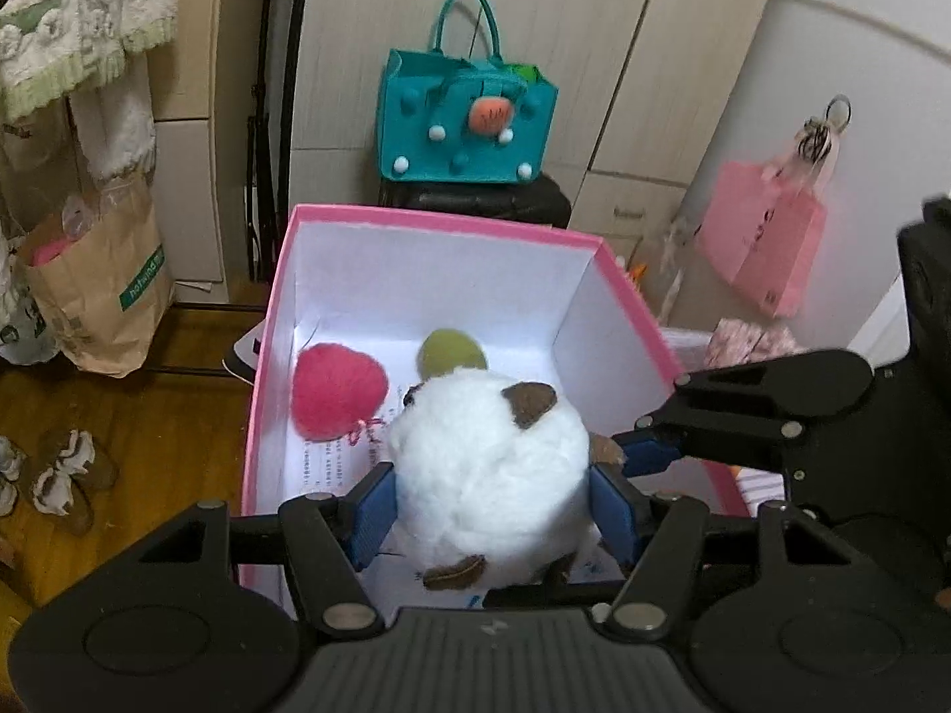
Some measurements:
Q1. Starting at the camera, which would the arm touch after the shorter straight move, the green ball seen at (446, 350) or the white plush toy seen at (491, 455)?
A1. the white plush toy

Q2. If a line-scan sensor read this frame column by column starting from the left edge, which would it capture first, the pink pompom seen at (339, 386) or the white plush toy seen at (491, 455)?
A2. the pink pompom

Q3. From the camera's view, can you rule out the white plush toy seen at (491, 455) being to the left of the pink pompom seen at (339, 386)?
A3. yes

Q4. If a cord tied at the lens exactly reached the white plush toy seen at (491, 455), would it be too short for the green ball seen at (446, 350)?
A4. yes

